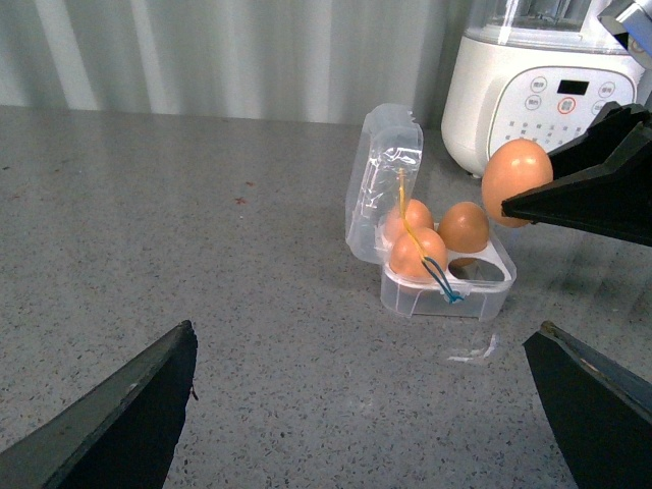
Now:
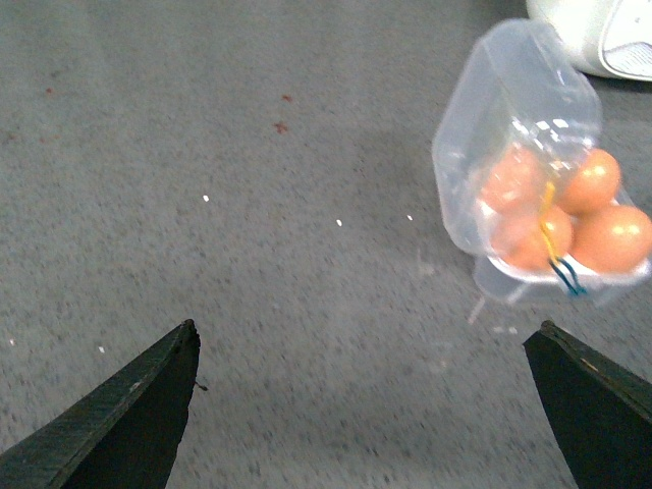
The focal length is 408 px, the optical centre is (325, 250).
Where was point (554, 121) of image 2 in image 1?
[397, 148]
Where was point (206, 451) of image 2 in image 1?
hidden
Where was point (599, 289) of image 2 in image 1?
[473, 297]
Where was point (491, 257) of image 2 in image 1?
[386, 270]
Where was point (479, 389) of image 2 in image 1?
[373, 372]
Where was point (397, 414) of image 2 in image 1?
[300, 387]
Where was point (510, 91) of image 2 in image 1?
[374, 133]
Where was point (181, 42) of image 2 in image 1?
[172, 147]
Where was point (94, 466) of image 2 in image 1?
on the gripper
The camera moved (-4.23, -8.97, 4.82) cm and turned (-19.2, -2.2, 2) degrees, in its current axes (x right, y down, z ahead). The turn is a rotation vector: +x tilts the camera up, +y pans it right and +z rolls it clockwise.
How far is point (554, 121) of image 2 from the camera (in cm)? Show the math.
In image 1: (397, 148)
Lens distortion: small
Without the rotation = (397, 148) rotated by (19.2, 2.2, -2) degrees = (420, -22)
Parallax in y = -22 − 121 = -143 px
Pixels from centre = -22 − 250 = -272 px
Depth = (focal length × move down − pixels from centre × move ahead) / parallax = (408 × (-8.97) − (-272) × 4.82) / (-143) = (-3659.76 − (-1311.04)) / (-143) = -2348.72 / (-143) = 16.4 cm
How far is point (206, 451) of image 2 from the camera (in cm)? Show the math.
In image 1: hidden, so can't triangulate
Estimated depth ≈ 20.5 cm
